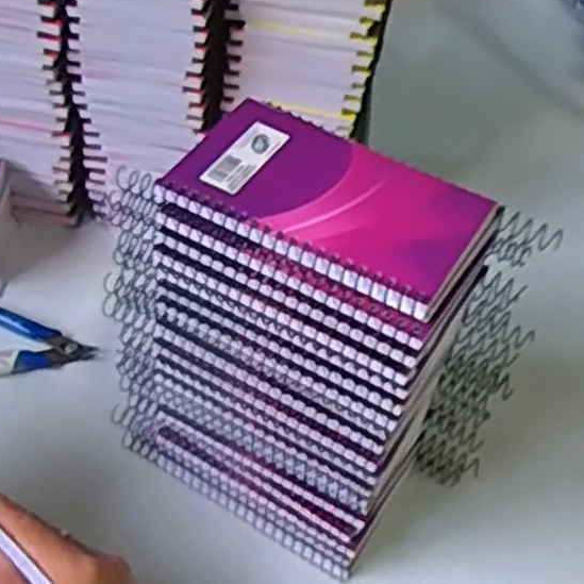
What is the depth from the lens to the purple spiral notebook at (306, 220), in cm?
36.4
